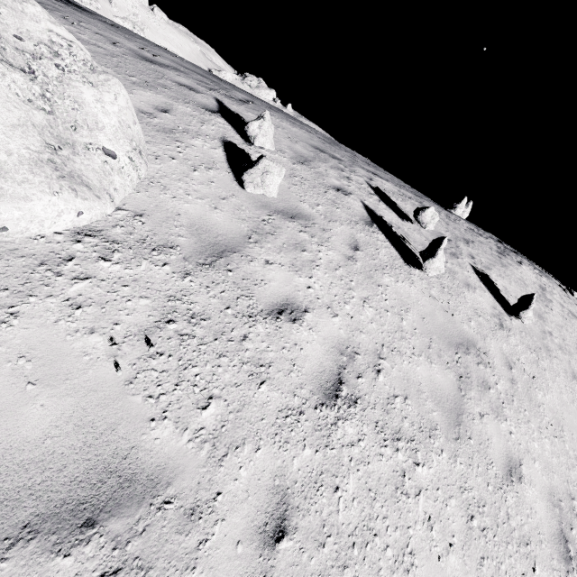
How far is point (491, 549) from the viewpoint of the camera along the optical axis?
332 centimetres

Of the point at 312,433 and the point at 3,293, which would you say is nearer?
the point at 3,293

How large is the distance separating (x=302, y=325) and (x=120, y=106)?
359 cm

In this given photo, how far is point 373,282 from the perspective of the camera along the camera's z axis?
5.10m

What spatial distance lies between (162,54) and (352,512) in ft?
34.5

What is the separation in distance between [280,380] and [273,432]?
1.69 feet

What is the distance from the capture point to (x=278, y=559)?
2.23 meters

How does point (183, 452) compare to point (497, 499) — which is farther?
point (497, 499)

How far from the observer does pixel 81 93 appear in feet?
10.9

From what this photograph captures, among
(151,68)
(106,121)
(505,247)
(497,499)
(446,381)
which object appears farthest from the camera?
(505,247)

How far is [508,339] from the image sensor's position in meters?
6.74

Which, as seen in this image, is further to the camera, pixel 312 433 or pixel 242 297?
pixel 242 297

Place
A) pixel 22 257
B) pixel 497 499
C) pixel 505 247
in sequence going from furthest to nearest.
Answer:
pixel 505 247
pixel 497 499
pixel 22 257

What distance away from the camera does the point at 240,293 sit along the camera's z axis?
348 cm

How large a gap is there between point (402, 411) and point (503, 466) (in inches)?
76.6

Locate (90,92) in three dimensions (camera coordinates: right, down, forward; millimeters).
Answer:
(-2323, -2302, 3387)

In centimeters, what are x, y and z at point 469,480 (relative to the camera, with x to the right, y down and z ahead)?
(231, 245, 369)

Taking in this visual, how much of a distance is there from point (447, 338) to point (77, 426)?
552 centimetres

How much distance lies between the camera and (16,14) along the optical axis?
3.13 m

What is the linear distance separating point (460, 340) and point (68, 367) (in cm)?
600

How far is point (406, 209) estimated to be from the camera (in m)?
8.61

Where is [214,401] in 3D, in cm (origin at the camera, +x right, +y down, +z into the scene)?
(-68, 103, 264)

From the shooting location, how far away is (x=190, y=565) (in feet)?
6.47
